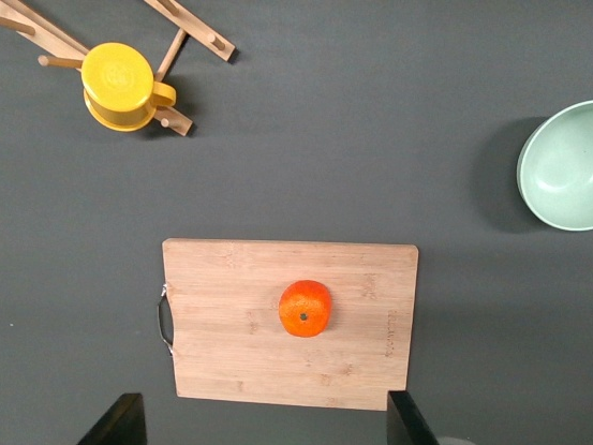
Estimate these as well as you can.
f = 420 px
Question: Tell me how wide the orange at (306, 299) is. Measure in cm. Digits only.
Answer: 6.2

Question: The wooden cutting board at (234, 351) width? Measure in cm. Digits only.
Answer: 32.2

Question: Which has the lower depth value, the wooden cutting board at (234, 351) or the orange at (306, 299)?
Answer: orange

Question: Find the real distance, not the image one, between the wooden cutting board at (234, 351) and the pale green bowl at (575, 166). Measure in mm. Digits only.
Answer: 482

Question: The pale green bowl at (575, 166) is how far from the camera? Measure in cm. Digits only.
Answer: 47.3

